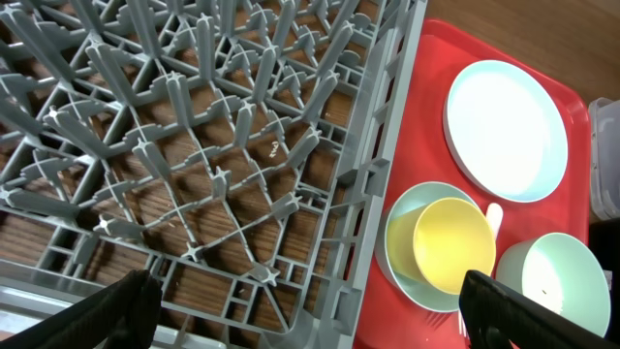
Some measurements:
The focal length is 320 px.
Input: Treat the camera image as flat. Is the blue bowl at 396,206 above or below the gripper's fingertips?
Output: above
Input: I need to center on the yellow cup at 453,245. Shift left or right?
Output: right
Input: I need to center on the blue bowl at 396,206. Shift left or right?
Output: right
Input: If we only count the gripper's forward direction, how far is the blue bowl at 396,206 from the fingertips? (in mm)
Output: ~180 mm
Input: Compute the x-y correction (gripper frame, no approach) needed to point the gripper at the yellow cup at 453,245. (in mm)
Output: right: 120 mm, then down: 96 mm
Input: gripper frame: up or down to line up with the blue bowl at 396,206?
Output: down
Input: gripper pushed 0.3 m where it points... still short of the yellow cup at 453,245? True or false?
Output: false
